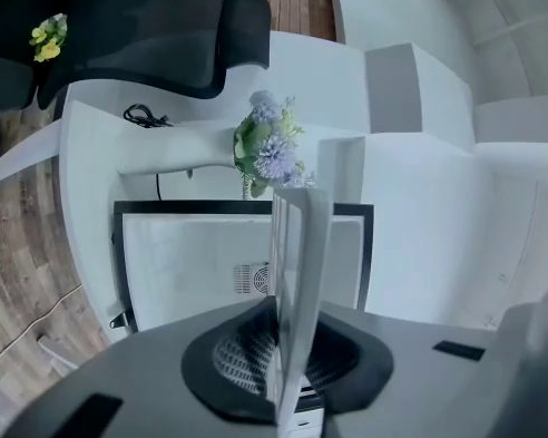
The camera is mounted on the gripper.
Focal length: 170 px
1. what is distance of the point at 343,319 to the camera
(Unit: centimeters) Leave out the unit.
7.3
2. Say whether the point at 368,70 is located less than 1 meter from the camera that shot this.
yes
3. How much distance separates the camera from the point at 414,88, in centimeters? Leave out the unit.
40.6
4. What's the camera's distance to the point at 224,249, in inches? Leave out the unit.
17.4
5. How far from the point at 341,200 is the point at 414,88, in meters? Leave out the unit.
0.574
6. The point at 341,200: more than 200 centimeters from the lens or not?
no
